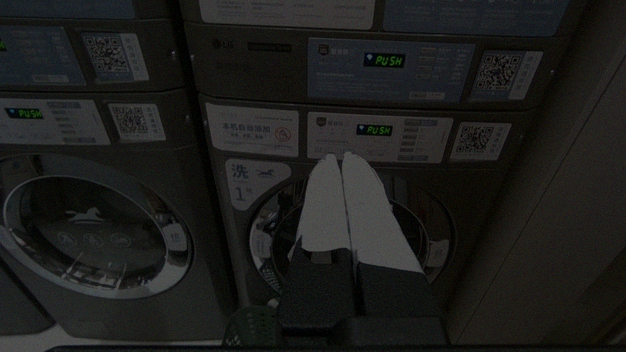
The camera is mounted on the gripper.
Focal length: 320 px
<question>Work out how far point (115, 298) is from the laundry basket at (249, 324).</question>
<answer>17.4 in</answer>
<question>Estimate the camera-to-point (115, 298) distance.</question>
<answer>40.4 in</answer>
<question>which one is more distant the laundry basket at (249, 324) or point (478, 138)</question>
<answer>the laundry basket at (249, 324)</answer>
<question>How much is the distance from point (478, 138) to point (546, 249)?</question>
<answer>15.9 in</answer>
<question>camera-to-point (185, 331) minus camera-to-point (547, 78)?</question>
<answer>23.2 in</answer>
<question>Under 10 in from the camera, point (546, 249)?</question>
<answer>no</answer>
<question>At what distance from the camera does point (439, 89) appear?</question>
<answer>22.5 in</answer>
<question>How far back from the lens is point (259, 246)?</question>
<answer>33.7 in</answer>
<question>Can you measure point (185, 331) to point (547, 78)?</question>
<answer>51.4 in</answer>
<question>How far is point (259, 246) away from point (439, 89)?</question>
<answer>22.8 in</answer>
